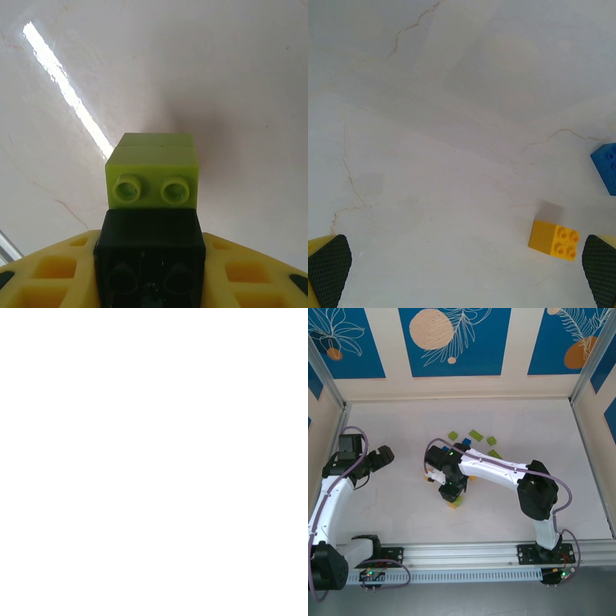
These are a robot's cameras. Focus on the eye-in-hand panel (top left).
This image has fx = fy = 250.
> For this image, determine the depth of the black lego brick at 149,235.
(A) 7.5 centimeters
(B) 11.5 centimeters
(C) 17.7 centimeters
A
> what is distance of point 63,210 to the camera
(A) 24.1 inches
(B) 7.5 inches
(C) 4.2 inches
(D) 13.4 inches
B
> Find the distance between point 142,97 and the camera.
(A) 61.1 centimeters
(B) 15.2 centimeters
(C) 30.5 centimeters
B
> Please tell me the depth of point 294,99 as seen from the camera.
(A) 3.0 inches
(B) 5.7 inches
B
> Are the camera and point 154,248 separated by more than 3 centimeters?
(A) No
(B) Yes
B
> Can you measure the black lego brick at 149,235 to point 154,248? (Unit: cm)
0.5 centimeters
